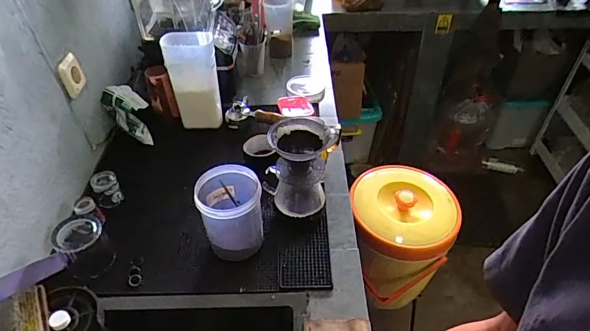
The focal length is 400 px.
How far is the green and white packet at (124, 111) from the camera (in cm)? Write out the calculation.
Opposite edges: (101, 95), (153, 142)
Physical span ≈ 17.6 cm
Span in the image = √((153 − 101)² + (142 − 95)²) = 70 px
Depth = focal length × physical span ÷ span in the image = 400 × 17.6 ÷ 70 = 100.6 cm
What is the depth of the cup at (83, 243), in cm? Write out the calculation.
Opposite edges: (67, 218), (102, 273)
Physical span ≈ 12.1 cm
Span in the image = √((102 − 67)² + (273 − 218)²) = 65 px
Depth = focal length × physical span ÷ span in the image = 400 × 12.1 ÷ 65 = 74.5 cm
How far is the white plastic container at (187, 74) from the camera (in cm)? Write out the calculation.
Opposite edges: (185, 31), (197, 128)
Physical span ≈ 24.4 cm
Span in the image = √((197 − 185)² + (128 − 31)²) = 98 px
Depth = focal length × physical span ÷ span in the image = 400 × 24.4 ÷ 98 = 99.6 cm
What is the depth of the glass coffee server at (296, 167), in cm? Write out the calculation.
Opposite edges: (300, 116), (300, 218)
Physical span ≈ 19.8 cm
Span in the image = 218 − 116 = 102 px
Depth = focal length × physical span ÷ span in the image = 400 × 19.8 ÷ 102 = 77.6 cm
